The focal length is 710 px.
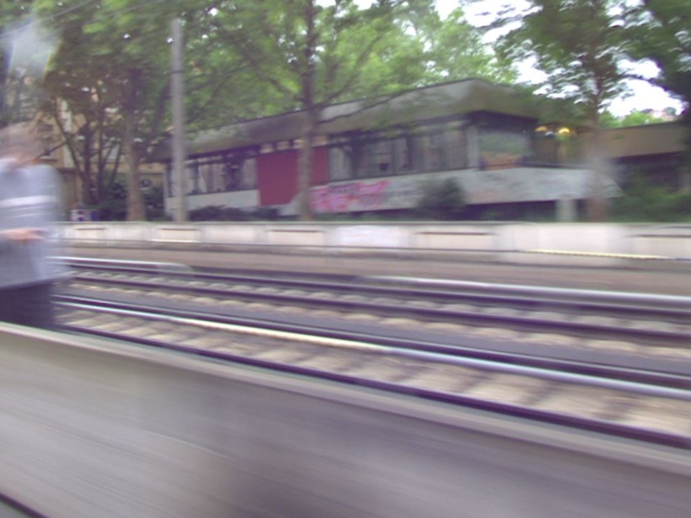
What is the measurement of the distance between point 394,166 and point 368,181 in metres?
5.52

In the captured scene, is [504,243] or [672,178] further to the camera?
[672,178]

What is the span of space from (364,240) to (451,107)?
10.3m

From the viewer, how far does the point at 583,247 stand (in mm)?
12755

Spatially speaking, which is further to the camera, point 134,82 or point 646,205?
point 134,82

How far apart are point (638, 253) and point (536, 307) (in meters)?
3.17

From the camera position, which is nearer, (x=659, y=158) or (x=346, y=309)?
(x=346, y=309)

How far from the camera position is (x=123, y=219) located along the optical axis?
1508 inches

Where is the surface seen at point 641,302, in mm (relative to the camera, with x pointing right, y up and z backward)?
(3888, -538, -9756)

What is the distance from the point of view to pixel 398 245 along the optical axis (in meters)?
15.1

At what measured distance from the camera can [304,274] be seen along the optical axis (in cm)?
1338

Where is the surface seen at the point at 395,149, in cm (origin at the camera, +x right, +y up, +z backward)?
(258, 562, -3725)

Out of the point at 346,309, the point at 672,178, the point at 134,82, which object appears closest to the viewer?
the point at 346,309

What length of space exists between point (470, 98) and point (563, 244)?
1601 cm

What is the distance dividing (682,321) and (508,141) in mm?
22655

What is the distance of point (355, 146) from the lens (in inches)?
1263

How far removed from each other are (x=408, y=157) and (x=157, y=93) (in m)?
13.5

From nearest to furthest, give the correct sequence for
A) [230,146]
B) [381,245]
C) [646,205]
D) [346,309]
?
[346,309], [381,245], [646,205], [230,146]

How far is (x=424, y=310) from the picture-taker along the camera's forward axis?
9409 millimetres

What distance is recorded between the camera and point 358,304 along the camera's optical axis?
10101 mm

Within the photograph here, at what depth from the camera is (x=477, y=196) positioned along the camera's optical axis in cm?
2646

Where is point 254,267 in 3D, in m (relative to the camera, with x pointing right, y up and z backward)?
(-1.83, -0.16, -14.24)

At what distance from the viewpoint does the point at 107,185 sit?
178 ft
